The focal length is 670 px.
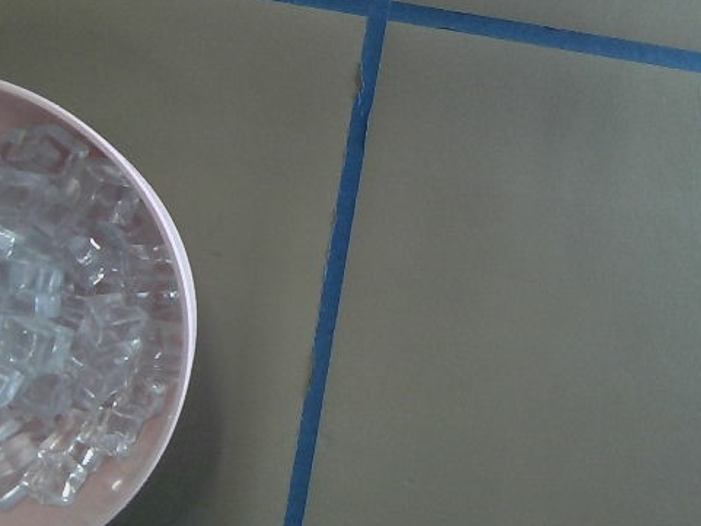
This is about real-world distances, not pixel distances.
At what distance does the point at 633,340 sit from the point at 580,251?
0.182ft

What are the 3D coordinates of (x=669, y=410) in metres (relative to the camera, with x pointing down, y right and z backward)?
(0.079, 0.171, -0.358)

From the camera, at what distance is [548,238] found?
352mm

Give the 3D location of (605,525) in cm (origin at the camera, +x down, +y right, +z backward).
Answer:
(14.2, 13.8, -36.5)

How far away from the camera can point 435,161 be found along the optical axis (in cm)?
35.0

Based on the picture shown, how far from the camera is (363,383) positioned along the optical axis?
36.2 centimetres

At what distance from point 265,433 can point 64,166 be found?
0.555ft

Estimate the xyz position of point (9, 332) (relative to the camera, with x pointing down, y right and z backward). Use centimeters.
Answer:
(3.1, -15.2, -30.8)

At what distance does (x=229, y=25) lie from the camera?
347 mm

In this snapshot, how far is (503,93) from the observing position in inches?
13.59

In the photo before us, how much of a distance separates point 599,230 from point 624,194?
0.076 feet

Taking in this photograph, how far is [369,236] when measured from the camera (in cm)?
35.5

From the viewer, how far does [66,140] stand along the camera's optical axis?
0.304 metres

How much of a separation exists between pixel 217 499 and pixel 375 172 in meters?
0.194

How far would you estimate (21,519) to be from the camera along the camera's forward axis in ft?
1.002

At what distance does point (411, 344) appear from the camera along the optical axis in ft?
1.180

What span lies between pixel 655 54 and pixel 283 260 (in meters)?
0.222

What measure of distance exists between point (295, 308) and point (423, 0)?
174mm
